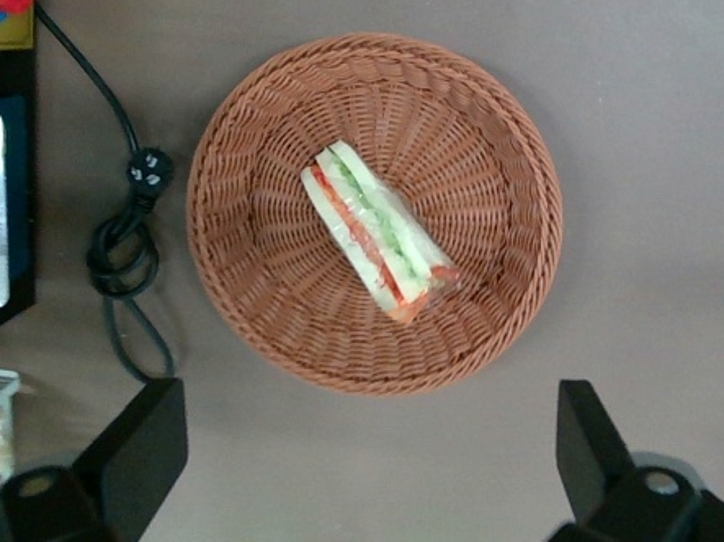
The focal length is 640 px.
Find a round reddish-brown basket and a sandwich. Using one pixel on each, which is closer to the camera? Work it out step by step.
Round reddish-brown basket: pixel (263, 307), depth ≈ 53.3 cm
Sandwich: pixel (378, 229), depth ≈ 44.8 cm
Depths: 44.8 < 53.3
Answer: sandwich
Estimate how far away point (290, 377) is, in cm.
58.8
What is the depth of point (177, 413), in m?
0.146
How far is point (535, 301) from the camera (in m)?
0.499
